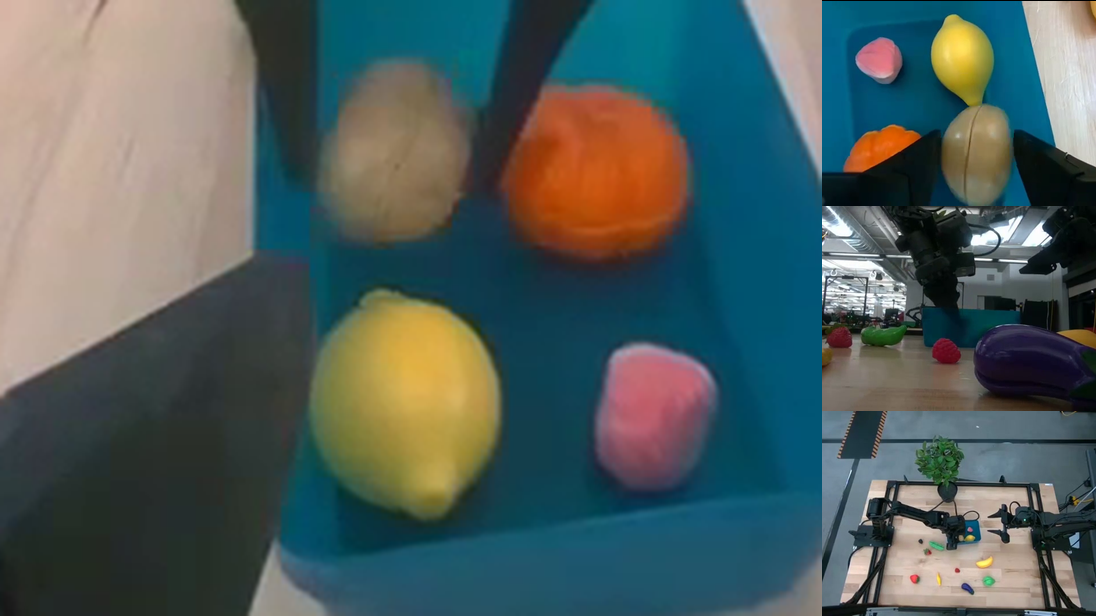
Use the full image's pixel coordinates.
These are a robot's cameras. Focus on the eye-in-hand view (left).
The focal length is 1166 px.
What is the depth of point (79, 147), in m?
0.35
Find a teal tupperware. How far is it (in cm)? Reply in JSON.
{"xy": [795, 279], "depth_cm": 27.8}
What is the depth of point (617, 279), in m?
0.32
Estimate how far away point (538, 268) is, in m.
0.32
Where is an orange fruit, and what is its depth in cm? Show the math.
Position in the image: (595, 176)
Edge pixels: (507, 174), (688, 174)
Span in pixels = 688 - 507 = 181 px
True span ≈ 4.9 cm
Distance = focal length · true span / span in pixels = 1166 · 4.9 / 181 = 31.6 cm
